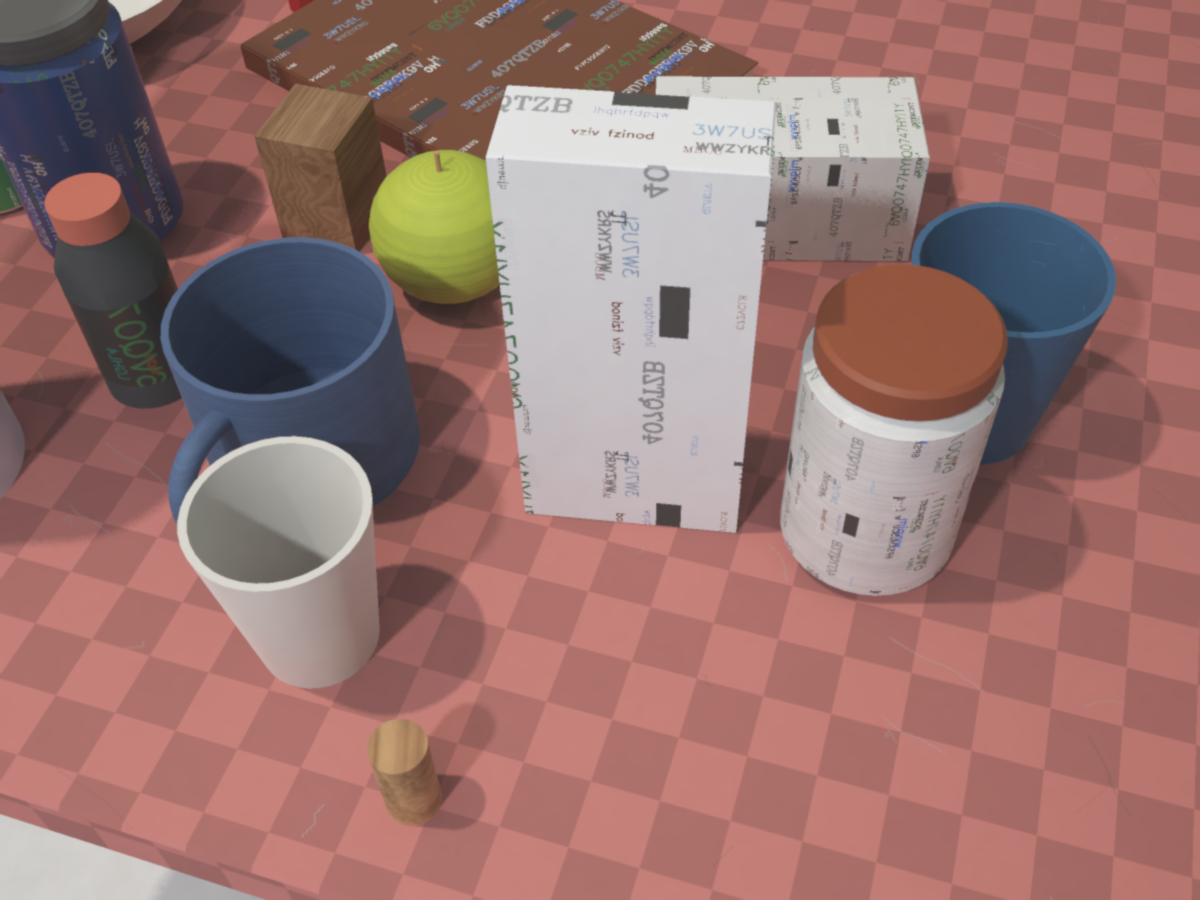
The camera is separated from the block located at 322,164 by 61.4 centimetres.
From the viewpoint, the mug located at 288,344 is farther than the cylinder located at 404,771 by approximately 15.4 centimetres.
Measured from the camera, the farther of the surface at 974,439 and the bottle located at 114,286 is the bottle located at 114,286.
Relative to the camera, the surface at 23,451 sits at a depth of 57.7 centimetres.
